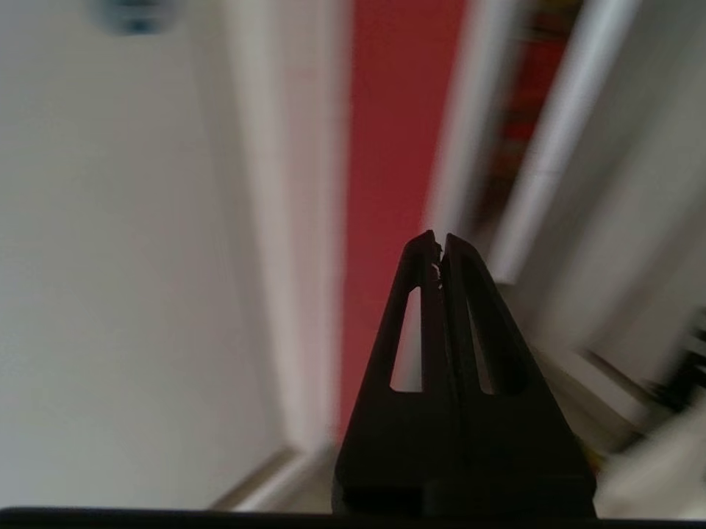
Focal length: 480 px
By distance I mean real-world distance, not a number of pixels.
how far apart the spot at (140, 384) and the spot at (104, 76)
Approximately 39.9 cm.
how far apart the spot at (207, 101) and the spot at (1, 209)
Approximately 20.0 cm.
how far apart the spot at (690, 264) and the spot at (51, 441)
Approximately 119.2 cm.
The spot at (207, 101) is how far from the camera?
Approximately 49.0 cm.
